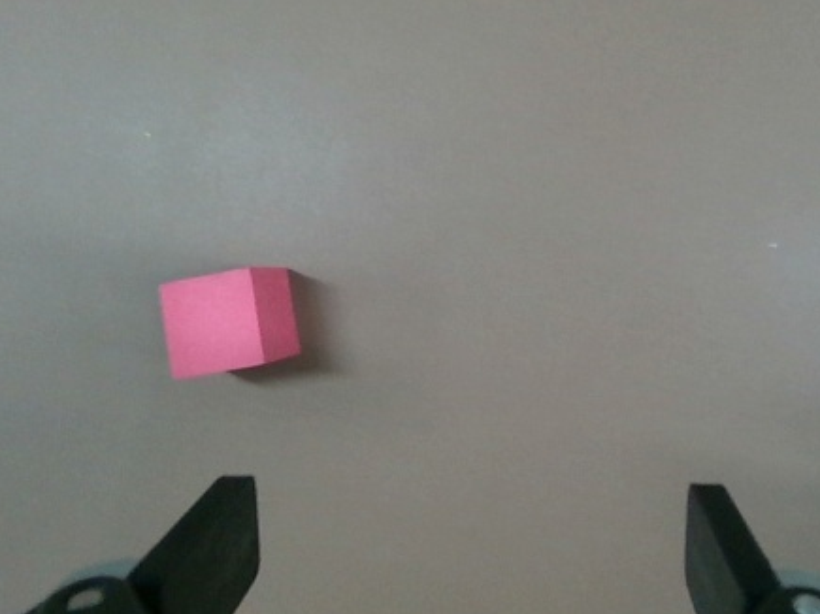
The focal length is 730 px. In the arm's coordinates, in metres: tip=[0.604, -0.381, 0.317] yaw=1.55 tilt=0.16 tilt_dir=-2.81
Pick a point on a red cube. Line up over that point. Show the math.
Red cube: at (229, 323)
Going straight down, the gripper lands at: (531, 370)
Error right in the image ≈ -0.179 m
Error up in the image ≈ 0.036 m
Image right, in the arm's axes = (cos(yaw), sin(yaw)) = (cos(1.55), sin(1.55)) = (0.021, 1.000)
Image up, in the arm's axes = (-sin(yaw), cos(yaw)) = (-1.000, 0.021)
Move = error right × image right + error up × image up = -0.179 × (0.021, 1.000) + 0.036 × (-1.000, 0.021) = (-0.040, -0.178) m
Target = tip + move = (0.604, -0.381) + (-0.040, -0.178) = (0.564, -0.559) m
Length of the move = √((-0.040)² + (-0.178)²) = 0.182 m
Lined up to begin with (within 0.02 m)? 0.182 ≥ 0.02, so no
